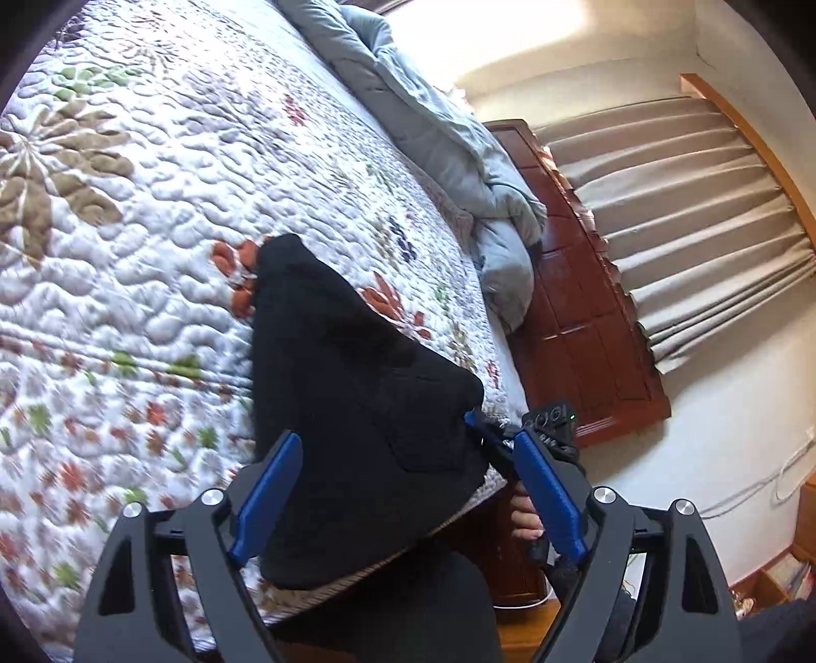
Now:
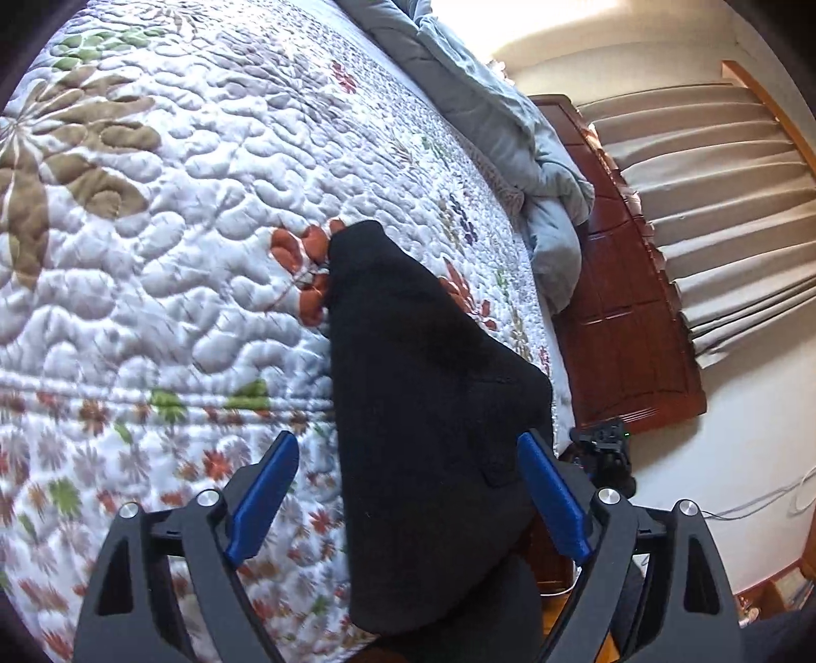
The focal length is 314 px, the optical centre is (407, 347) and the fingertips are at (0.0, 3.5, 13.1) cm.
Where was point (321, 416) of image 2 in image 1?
[245, 392]
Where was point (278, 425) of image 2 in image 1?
[208, 393]
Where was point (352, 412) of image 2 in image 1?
[271, 391]
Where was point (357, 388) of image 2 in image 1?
[274, 371]
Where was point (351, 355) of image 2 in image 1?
[269, 344]
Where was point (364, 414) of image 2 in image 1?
[282, 394]
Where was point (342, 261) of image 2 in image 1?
[263, 267]
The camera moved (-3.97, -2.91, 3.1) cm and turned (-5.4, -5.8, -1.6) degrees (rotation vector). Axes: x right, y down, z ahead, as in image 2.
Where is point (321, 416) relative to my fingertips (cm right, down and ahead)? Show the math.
In image 1: (245, 392)
Lens distortion: large, but it has little effect on this depth
Corrected for the turn = (245, 392) rotated by (5.4, 5.8, 1.6) degrees = (284, 357)
Shift in y = 357 − 416 = -59 px
Pixels from centre = 357 − 347 = 10 px
Depth = (focal length × move down − pixels from centre × move ahead) / shift = (314 × (-2.91) − 10 × 3.1) / (-59) = (-913.74 − 31) / (-59) = -944.74 / (-59) = 16.0 cm
Right of the camera ≈ -4.6 cm
Down from the camera ≈ 3.7 cm
Offset = (right, down, depth) − fingertips = (-4.6, 3.7, 16.0) − (0.0, 3.5, 13.1) = (-4.6, 0.2, 2.9) cm
Between the fingers? no
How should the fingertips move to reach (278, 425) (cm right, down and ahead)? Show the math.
In image 1: (208, 393)
Lens distortion: large, but it has little effect on this depth
Corrected for the turn = (208, 393) rotated by (5.4, 5.8, 1.6) degrees = (251, 357)
Shift in y = 357 − 425 = -68 px
Pixels from centre = 357 − 347 = 10 px
Depth = (focal length × move down − pixels from centre × move ahead) / shift = (314 × (-2.91) − 10 × 3.1) / (-68) = (-913.74 − 31) / (-68) = -944.74 / (-68) = 13.9 cm
Right of the camera ≈ -6.2 cm
Down from the camera ≈ 3.8 cm
Offset = (right, down, depth) − fingertips = (-6.2, 3.8, 13.9) − (0.0, 3.5, 13.1) = (-6.2, 0.3, 0.8) cm
Between the fingers? no
